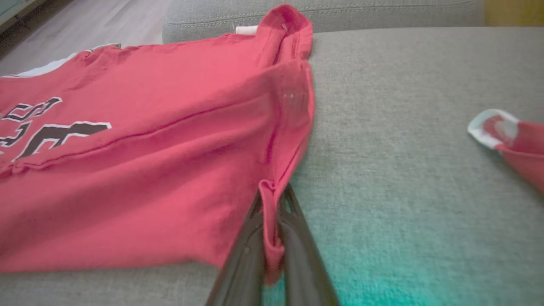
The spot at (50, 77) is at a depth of 21.3 cm.
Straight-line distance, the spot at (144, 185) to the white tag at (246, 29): 18.6 cm.
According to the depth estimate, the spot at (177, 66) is 19.1 cm from the camera.
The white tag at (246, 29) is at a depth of 20.9 cm.
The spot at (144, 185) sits 10.6 cm from the camera.
